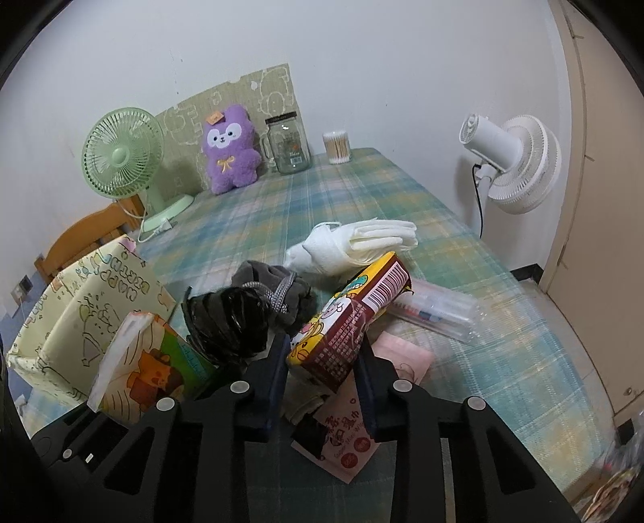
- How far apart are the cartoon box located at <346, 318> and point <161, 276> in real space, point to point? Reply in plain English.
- Between the cartoon box located at <346, 318> and point <161, 276>, the distance is 31.9 cm.
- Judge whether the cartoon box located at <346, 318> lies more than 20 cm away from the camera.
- no
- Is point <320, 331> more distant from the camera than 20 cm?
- no
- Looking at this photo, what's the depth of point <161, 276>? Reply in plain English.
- Measured from the camera, point <161, 276> is 30.9 cm away.
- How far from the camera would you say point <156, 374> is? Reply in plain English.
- The distance from the camera to point <156, 374> is 8.9 cm.
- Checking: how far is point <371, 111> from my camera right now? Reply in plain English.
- Point <371, 111> lies at roughly 54.2 cm from the camera.
